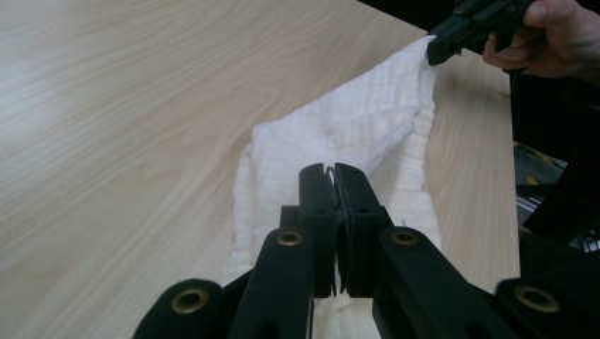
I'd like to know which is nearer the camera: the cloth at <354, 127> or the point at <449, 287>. point at <449, 287>
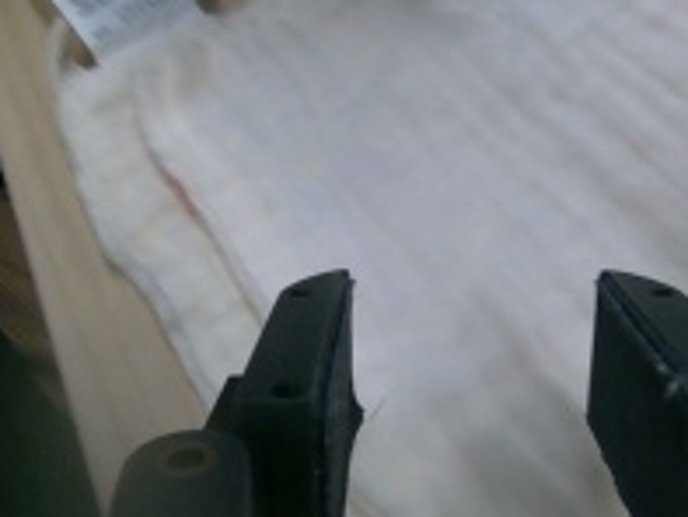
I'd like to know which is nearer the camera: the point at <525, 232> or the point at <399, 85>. point at <525, 232>
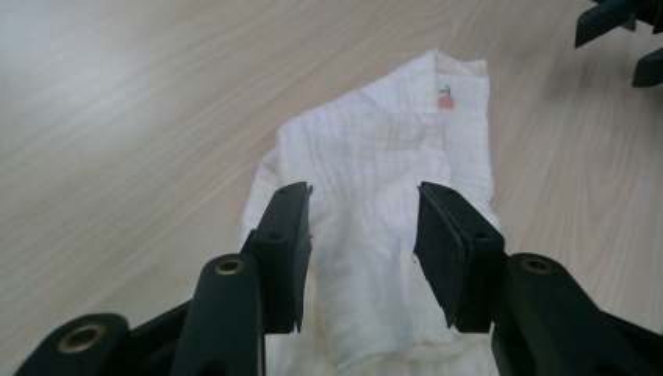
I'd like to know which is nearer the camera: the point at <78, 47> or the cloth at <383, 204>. cloth at <383, 204>
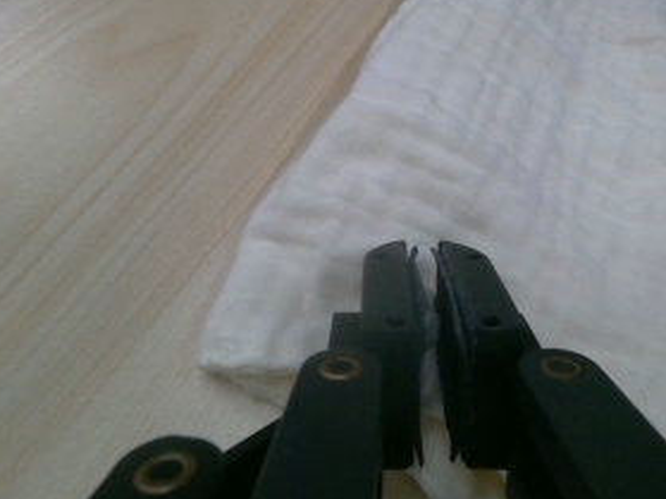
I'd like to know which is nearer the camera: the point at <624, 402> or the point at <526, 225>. point at <624, 402>
